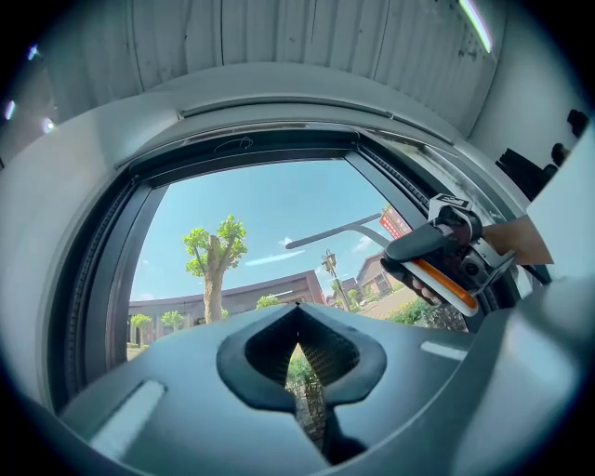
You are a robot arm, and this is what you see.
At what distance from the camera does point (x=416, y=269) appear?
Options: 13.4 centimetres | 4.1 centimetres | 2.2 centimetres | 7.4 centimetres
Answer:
13.4 centimetres
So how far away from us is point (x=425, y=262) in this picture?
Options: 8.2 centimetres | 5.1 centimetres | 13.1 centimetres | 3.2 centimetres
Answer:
13.1 centimetres
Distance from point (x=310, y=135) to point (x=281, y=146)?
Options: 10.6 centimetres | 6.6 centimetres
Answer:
10.6 centimetres
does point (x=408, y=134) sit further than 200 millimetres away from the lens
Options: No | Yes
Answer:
Yes
